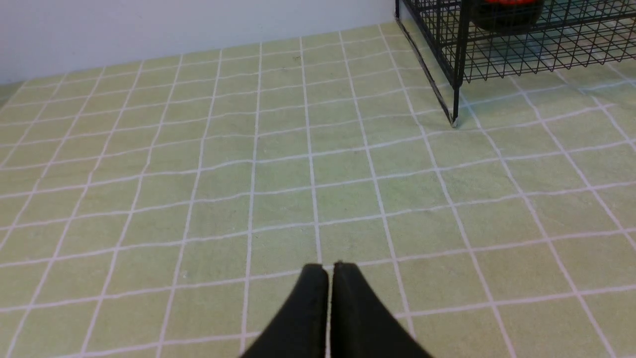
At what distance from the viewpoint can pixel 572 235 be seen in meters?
0.284

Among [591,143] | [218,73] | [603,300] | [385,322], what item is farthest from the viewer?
[218,73]

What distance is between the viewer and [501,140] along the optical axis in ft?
1.175

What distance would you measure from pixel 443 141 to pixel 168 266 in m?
0.231

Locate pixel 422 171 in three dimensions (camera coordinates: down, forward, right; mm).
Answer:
(-10, 344, 78)

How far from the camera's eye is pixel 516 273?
26.8 centimetres

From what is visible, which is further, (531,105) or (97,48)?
(97,48)

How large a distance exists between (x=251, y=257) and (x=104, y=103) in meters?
0.299

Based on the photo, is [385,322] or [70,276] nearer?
[385,322]

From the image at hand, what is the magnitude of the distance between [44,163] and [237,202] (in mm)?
206

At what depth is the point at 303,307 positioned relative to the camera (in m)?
0.090

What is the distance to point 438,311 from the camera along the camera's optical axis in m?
0.256

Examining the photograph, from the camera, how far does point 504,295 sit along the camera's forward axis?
25.9 cm

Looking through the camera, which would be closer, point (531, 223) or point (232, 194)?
point (531, 223)

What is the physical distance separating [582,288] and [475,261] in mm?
58

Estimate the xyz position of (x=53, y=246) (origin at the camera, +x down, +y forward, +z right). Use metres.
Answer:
(0.046, 0.333, -0.197)

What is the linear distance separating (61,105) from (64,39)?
92 mm

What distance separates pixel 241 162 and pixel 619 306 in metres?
0.280

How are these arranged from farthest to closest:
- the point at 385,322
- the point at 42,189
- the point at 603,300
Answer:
1. the point at 42,189
2. the point at 603,300
3. the point at 385,322

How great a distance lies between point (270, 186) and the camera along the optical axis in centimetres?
35.3

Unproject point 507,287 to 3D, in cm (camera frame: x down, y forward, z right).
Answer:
(6.0, 26.2, 10.9)

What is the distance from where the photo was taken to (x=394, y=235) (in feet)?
0.989

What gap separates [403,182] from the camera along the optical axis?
0.337 meters
